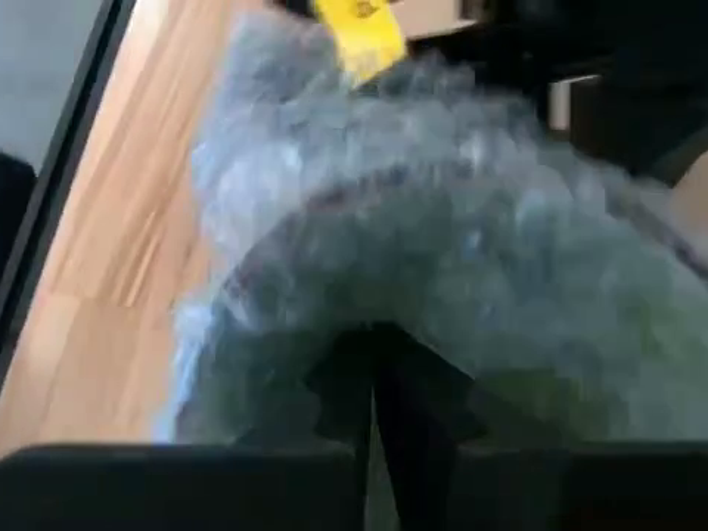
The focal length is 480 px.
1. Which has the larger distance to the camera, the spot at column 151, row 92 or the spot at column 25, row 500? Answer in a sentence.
It's the spot at column 151, row 92.
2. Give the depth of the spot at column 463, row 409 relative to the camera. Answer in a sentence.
That's 67 mm.
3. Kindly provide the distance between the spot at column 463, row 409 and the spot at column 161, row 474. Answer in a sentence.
The distance is about 45 mm.
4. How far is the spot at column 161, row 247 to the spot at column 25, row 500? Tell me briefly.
Just about 177 mm.
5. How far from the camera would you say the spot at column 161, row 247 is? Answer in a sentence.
It's 199 mm away.
